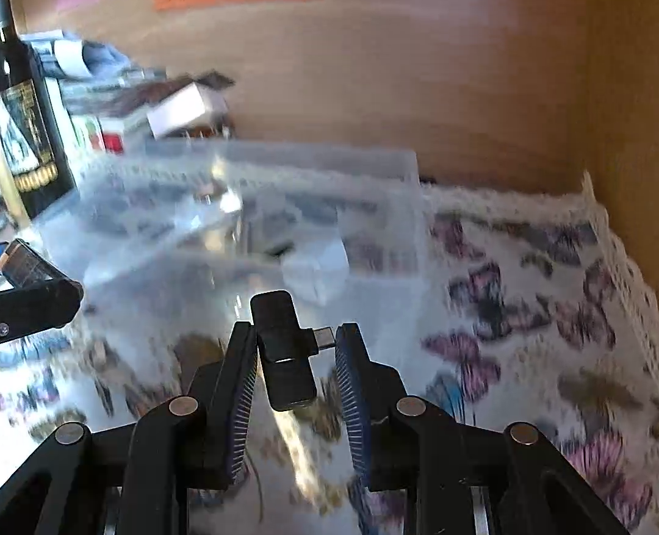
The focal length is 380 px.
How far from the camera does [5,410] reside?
16.3 centimetres

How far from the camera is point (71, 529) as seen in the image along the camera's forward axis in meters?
0.041

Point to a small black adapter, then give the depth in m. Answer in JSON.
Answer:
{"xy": [285, 359], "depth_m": 0.115}

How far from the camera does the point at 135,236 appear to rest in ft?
1.034

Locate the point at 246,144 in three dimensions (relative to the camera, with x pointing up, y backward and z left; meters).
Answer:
(0.105, -0.305, 0.070)

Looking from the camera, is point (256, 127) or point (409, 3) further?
point (256, 127)

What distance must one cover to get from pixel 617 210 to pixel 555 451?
0.317 meters

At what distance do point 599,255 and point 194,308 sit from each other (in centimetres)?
35.7

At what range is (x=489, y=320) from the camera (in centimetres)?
25.1

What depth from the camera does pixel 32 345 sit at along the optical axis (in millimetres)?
208

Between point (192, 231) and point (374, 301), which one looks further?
point (192, 231)

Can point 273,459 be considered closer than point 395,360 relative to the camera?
Yes

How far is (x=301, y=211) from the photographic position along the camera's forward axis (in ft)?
1.154

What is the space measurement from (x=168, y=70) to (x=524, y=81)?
16.95 inches

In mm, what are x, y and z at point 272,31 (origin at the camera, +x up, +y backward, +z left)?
(263, -358, 59)

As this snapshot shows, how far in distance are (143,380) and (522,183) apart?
1.463 feet

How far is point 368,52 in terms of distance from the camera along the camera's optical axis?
360 millimetres

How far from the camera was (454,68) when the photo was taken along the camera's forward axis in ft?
1.156
